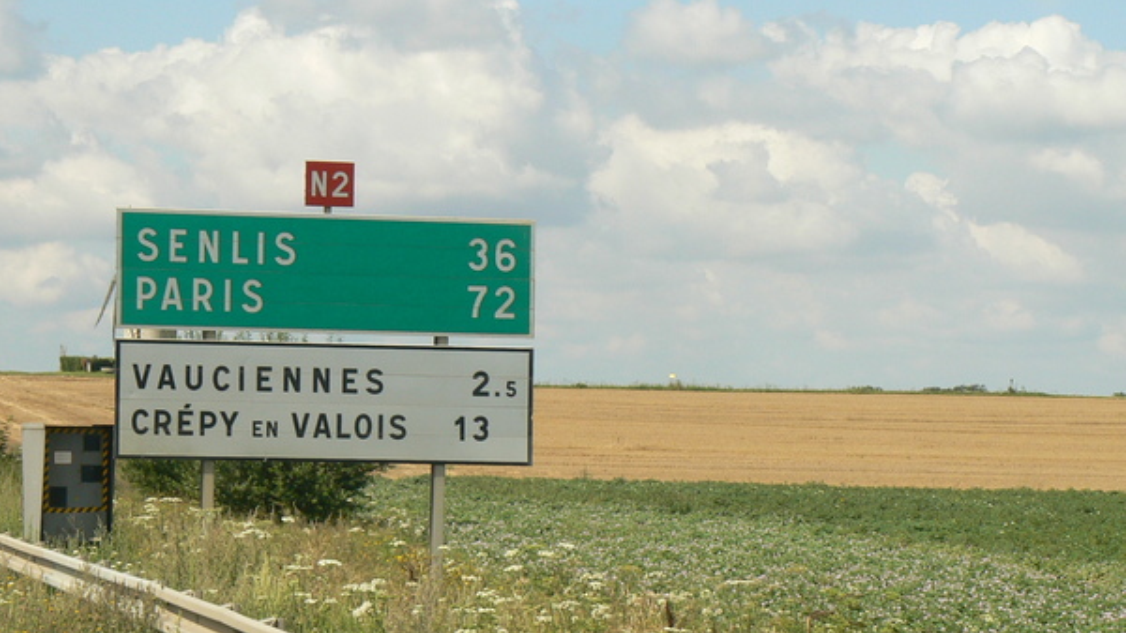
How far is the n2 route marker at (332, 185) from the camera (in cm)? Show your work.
Edge pixels: (304, 185), (354, 185)
Physical span across the line of sight ~ 40.1 cm
Apparent span = 354 - 304 = 50 px
Focal length ~ 4180 px
Distance = focal length * physical span / apparent span = 4180 * 40.1 / 50 = 3352.4 cm
